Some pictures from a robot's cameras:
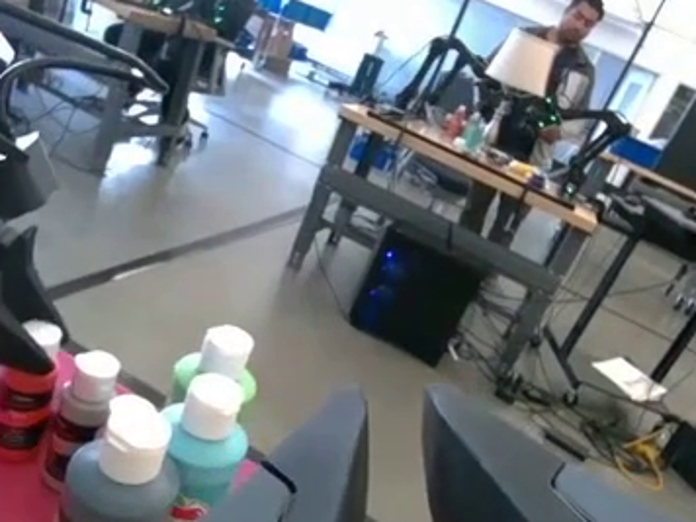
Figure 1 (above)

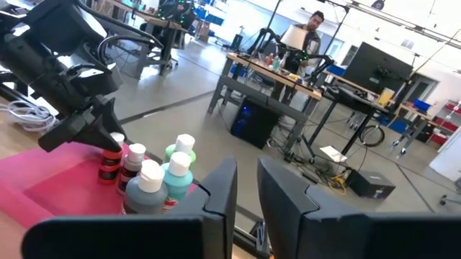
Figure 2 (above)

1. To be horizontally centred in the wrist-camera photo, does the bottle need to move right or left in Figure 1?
right
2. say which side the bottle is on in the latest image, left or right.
left
